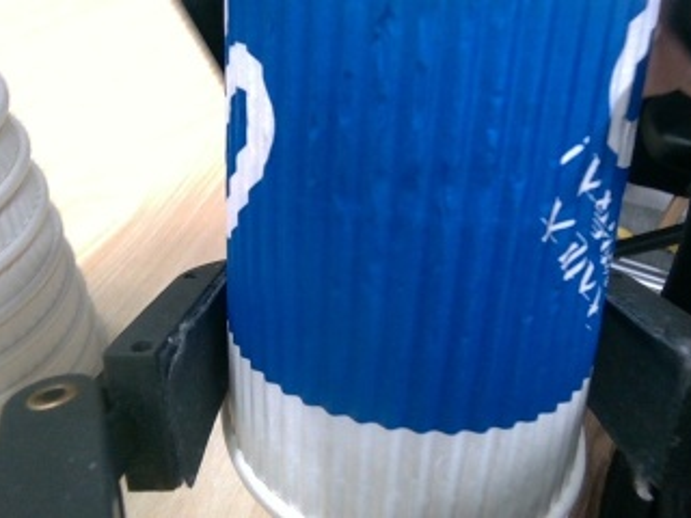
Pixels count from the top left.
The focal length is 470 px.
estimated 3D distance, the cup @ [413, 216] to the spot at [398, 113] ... 1 centimeter.
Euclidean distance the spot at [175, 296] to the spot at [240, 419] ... 2 centimeters.
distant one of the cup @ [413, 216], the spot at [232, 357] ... The spot at [232, 357].
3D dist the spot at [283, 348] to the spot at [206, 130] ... 28 centimeters.
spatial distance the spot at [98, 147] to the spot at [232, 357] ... 25 centimeters.
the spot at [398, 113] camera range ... 5 centimeters.
